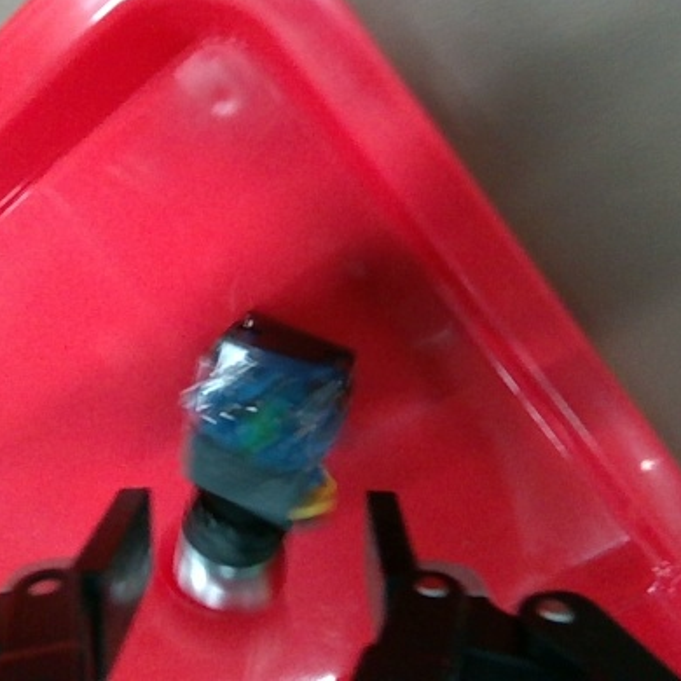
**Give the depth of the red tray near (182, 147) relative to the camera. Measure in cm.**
Depth: 17.1cm.

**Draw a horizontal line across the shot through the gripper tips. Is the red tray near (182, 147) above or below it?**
The red tray near (182, 147) appears above the gripper tips in the shot.

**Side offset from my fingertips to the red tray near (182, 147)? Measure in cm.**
It's 1.9cm left.

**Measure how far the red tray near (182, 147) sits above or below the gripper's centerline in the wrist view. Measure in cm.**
Roughly 9.2cm up.

